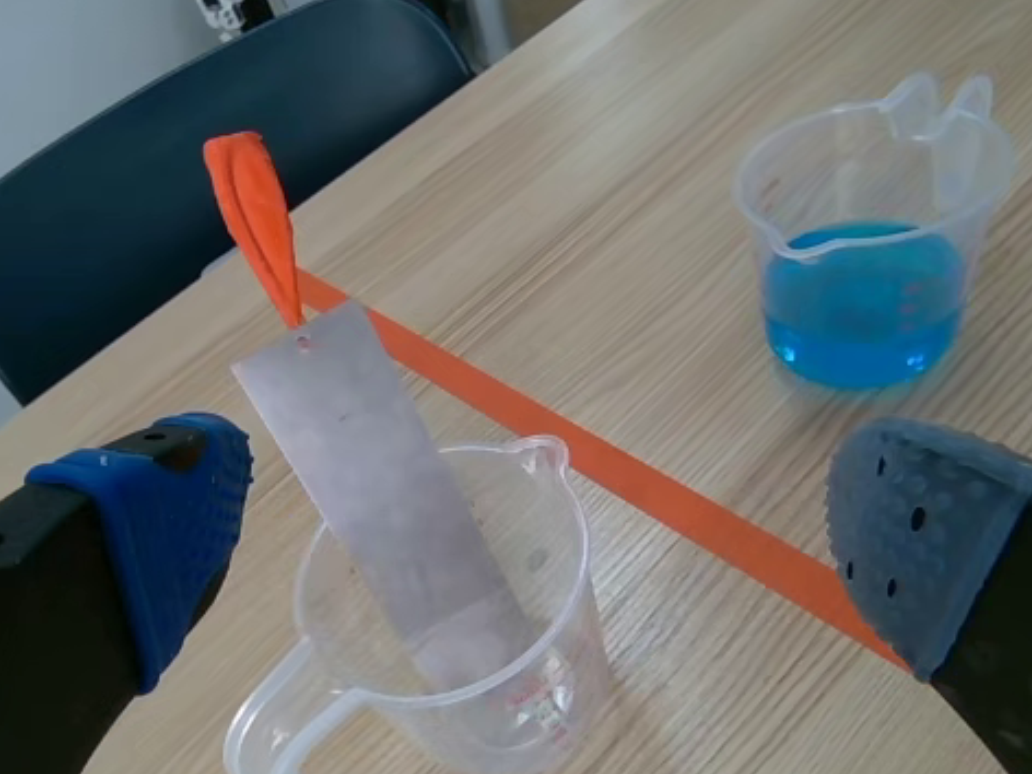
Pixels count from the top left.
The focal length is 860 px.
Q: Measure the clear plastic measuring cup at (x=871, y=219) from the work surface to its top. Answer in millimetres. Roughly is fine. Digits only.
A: 84
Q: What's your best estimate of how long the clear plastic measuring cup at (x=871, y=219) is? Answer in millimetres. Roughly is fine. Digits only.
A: 111
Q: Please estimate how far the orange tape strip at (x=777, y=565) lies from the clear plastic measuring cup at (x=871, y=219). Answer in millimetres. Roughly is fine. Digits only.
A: 168
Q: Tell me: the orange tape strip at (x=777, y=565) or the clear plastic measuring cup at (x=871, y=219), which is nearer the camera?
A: orange tape strip
